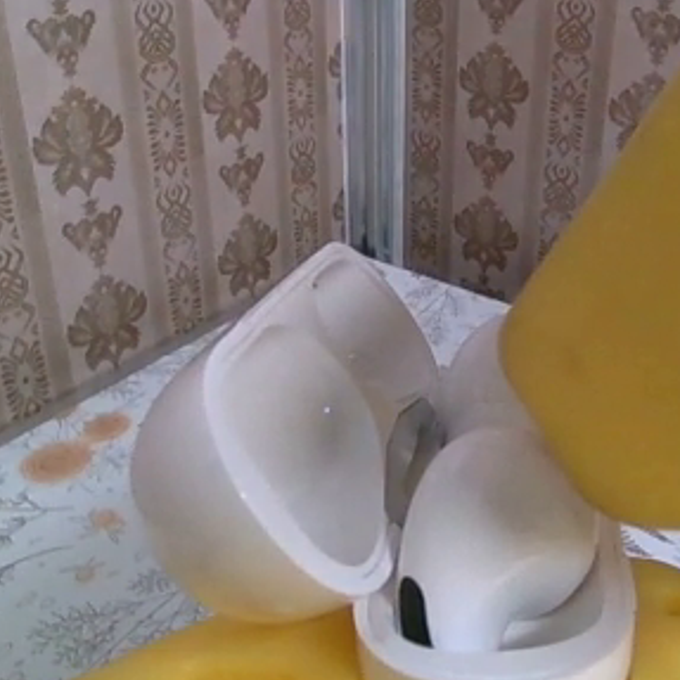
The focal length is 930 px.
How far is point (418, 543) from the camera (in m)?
0.068
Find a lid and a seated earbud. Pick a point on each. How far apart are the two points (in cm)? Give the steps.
Lid: pixel (261, 472), depth ≈ 6.4 cm
Seated earbud: pixel (498, 536), depth ≈ 6.7 cm
Difference across the image ≈ 1.7 cm
Depth difference = 6.7 − 6.4 = 0.3 cm
Total distance = √(difference across the image² + depth difference²) = √(1.7² + 0.3²) = 1.7 cm
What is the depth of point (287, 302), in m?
0.083
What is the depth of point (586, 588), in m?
0.068
